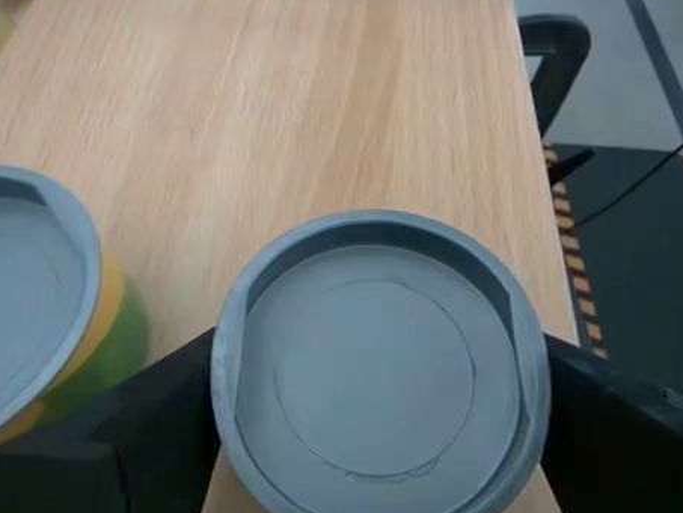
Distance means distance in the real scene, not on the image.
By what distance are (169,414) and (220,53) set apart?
5.86 inches

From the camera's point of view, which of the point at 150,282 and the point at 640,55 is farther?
the point at 640,55

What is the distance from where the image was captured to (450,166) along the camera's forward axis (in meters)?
0.161

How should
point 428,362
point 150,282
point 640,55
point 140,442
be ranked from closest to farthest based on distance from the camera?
point 140,442, point 428,362, point 150,282, point 640,55

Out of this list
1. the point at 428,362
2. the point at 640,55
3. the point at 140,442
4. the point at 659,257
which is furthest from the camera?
the point at 640,55

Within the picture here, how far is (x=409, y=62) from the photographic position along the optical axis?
0.185m

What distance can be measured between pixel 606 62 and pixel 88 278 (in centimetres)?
204.8

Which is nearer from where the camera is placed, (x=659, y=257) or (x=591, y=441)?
(x=591, y=441)

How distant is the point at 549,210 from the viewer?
154mm

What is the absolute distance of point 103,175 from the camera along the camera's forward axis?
0.150m

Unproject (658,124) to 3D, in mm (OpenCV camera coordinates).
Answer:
(1022, -426, 1599)

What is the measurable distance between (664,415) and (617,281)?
138.4cm

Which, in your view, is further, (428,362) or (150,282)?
(150,282)

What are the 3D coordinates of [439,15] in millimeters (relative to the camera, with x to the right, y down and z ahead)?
(40, -98, 201)

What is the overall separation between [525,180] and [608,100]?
1.771 meters

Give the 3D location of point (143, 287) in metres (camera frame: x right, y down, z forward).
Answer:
(-0.054, 0.009, 0.133)

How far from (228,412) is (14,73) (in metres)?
0.160

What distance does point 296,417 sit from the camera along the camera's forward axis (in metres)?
0.087

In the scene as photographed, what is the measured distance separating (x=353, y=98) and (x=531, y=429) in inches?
5.00

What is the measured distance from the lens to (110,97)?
167mm

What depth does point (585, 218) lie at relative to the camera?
1.378 m

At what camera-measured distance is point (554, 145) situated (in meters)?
1.520

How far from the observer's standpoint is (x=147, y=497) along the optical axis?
0.066 m
